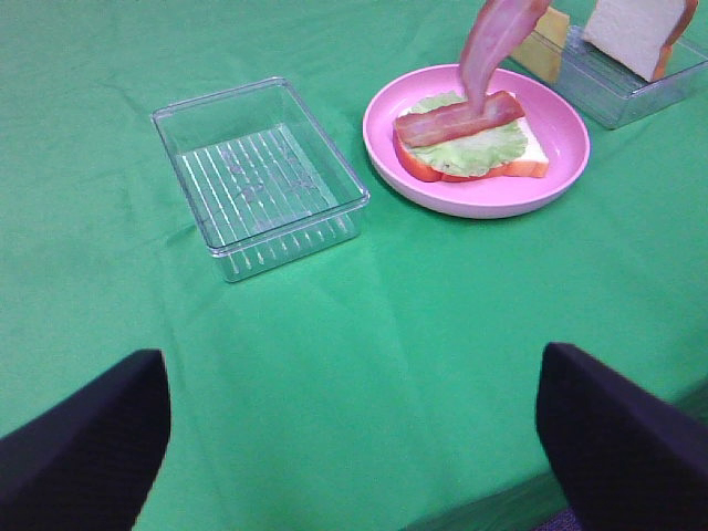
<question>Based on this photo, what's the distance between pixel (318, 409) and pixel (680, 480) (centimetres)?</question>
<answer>~31.6 centimetres</answer>
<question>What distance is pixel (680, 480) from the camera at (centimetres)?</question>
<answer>~7.4 centimetres</answer>
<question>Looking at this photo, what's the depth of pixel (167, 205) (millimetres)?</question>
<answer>~494 millimetres</answer>
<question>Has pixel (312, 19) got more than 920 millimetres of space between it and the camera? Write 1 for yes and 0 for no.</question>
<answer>0</answer>
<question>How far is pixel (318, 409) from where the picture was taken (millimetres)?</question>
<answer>~372 millimetres</answer>
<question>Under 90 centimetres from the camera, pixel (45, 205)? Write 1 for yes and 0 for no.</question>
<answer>1</answer>
